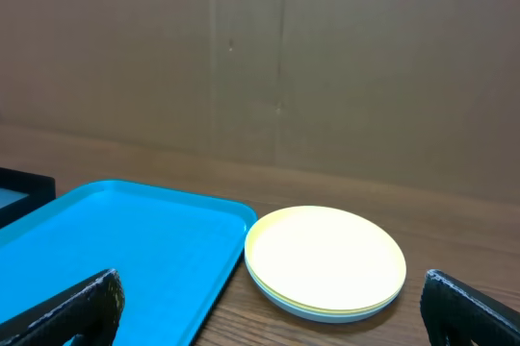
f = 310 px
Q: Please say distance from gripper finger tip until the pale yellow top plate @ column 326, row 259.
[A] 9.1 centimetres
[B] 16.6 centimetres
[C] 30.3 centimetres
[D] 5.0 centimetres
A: C
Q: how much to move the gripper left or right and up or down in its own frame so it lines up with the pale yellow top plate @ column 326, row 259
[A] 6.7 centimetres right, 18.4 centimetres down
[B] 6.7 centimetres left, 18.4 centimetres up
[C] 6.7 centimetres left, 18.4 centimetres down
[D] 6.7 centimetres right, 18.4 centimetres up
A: A
